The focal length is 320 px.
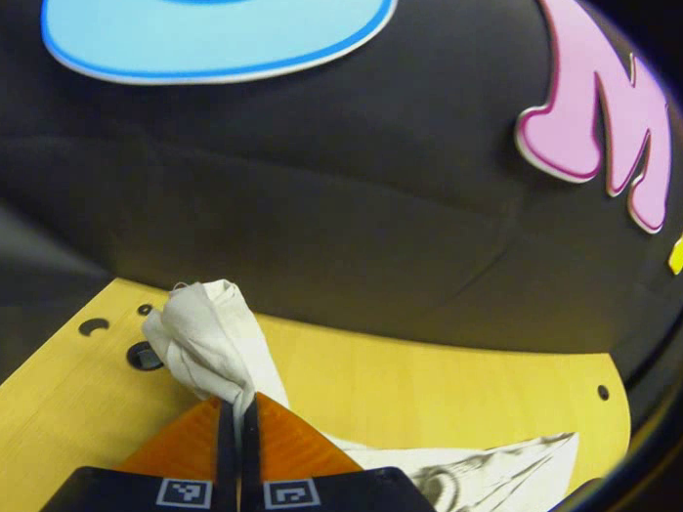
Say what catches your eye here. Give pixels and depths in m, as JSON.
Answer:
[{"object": "trousers", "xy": [212, 340], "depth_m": 0.134}, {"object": "bench", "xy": [427, 379], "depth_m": 0.397}]

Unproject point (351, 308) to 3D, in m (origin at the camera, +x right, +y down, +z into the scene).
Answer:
(0.014, 0.072, 0.380)

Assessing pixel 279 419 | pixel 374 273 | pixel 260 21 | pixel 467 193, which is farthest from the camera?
pixel 374 273

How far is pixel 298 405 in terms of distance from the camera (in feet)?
1.043

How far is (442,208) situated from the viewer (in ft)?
0.829

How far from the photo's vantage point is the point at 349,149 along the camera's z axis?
0.217 meters

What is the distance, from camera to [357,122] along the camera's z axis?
7.91 inches

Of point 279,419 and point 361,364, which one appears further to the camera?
point 361,364

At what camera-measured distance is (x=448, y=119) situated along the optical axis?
196 millimetres

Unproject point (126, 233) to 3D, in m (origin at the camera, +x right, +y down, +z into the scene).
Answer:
(-0.242, -0.031, 0.294)

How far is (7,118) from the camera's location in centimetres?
15.0

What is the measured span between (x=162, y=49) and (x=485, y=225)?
0.978 feet

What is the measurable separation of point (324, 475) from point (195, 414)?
0.063 m

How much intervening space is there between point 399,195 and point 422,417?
29.6cm

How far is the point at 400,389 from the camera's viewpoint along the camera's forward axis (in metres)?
0.372

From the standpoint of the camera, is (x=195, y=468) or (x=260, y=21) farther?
(x=260, y=21)

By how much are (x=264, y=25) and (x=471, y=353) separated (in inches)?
20.82

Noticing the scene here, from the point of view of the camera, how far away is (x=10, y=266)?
0.277 metres
